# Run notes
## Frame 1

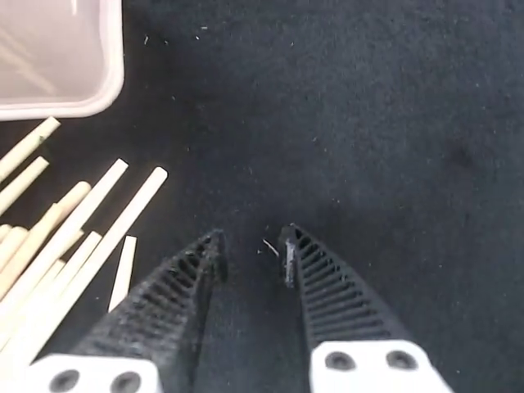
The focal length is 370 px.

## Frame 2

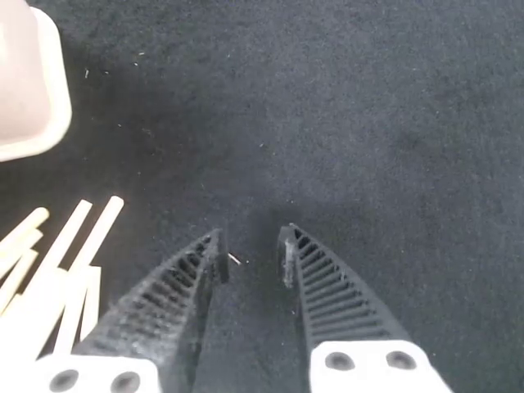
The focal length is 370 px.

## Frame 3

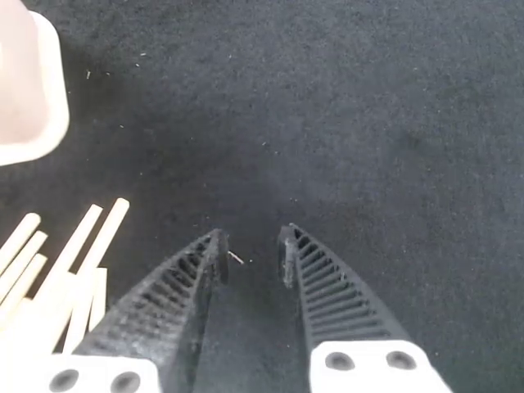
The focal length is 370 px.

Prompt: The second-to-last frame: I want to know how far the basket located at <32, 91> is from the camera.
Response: 0.154 meters

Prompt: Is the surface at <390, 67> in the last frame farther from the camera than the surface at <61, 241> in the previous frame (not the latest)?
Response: yes

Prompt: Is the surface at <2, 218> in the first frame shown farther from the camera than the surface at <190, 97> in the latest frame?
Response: no

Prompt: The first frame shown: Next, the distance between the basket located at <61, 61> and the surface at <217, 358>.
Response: 0.135 meters

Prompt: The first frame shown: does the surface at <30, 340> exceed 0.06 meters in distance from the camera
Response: yes

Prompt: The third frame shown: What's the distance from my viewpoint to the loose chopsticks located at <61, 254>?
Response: 0.152 meters

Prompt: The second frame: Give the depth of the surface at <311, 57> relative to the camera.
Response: 0.172 meters

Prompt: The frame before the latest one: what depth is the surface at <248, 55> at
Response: 0.171 meters

